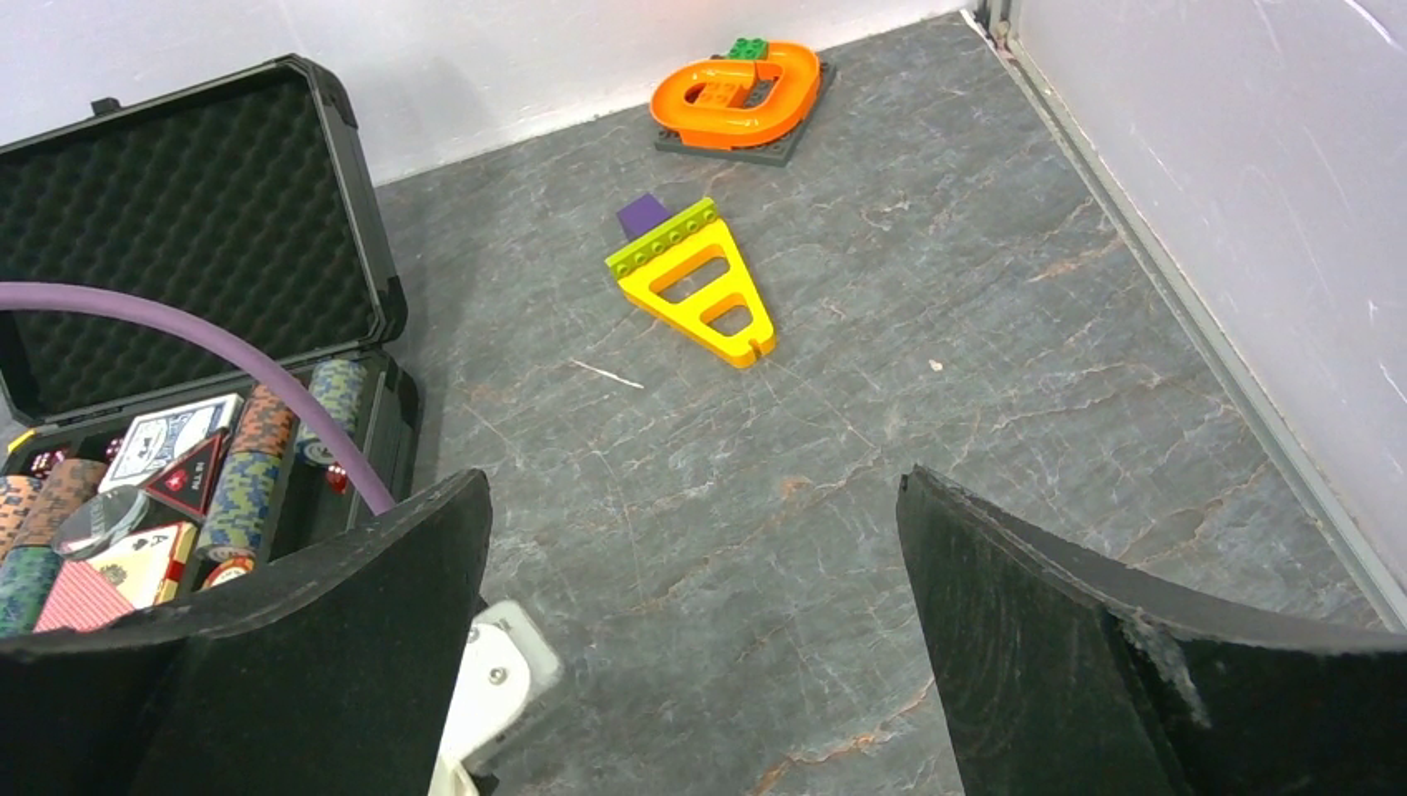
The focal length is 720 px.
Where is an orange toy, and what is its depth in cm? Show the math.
Pixel: (701, 95)
Opposite edges: (657, 122), (821, 79)
Span in pixels = sqrt((821 - 657)^2 + (122 - 79)^2) = 170 px
True span ≈ 14.5 cm
Distance from the camera = focal length * true span / span in pixels = 720 * 14.5 / 170 = 61.4 cm
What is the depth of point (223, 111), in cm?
51.7
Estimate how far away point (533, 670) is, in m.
0.232
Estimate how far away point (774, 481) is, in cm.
45.1
